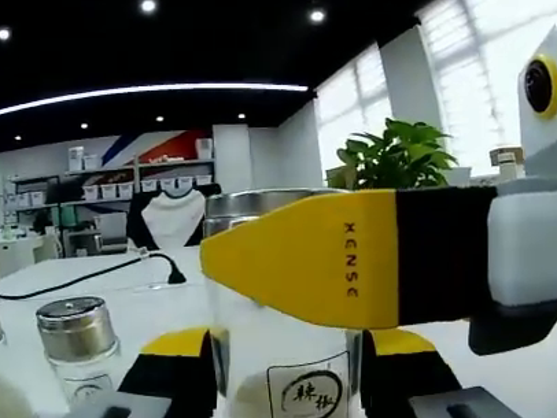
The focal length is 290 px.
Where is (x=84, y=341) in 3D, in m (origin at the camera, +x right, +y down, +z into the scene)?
(-0.095, 0.065, 0.106)

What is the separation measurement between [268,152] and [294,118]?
92.2 centimetres

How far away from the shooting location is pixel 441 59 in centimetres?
211.8

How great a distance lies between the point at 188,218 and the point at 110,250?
343.0 centimetres

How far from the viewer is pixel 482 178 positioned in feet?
6.03

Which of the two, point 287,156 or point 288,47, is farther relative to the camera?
point 287,156

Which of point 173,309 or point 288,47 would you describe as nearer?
point 173,309

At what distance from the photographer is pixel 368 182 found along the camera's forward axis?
87.3 centimetres

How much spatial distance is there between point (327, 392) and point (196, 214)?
1192mm

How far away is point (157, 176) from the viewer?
4.87m

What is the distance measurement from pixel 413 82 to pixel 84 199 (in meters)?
5.34

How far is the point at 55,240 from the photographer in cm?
321.0

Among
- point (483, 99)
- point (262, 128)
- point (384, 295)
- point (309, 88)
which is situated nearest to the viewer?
point (384, 295)

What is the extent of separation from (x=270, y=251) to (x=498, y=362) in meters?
0.21

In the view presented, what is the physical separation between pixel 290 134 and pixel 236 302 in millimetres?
5510

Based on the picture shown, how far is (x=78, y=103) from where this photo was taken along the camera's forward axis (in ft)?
12.54

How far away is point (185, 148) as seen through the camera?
206.19 inches

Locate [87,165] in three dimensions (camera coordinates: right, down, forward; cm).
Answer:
(-351.2, -77.4, 440.2)

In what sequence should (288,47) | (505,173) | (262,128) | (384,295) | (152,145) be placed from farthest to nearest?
(262,128) > (152,145) > (288,47) > (505,173) > (384,295)

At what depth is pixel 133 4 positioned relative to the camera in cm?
210.9

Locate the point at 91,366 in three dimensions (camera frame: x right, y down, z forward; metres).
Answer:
(-0.093, 0.078, 0.105)

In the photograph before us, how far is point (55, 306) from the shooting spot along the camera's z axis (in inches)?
4.59
